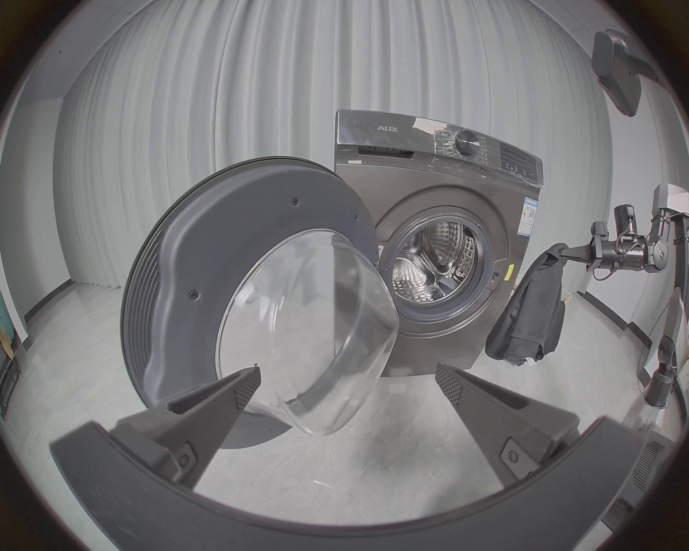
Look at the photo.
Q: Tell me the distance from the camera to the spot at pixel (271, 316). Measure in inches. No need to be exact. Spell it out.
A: Seven inches.
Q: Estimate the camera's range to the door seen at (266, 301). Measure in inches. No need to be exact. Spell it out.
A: Seven inches.
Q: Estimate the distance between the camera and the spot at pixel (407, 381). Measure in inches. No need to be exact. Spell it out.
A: Twenty-six inches.
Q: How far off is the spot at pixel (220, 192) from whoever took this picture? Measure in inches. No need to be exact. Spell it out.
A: Five inches.
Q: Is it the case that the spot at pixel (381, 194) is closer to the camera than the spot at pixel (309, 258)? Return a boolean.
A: False
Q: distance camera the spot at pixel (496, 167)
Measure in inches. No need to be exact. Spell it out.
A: Thirteen inches.
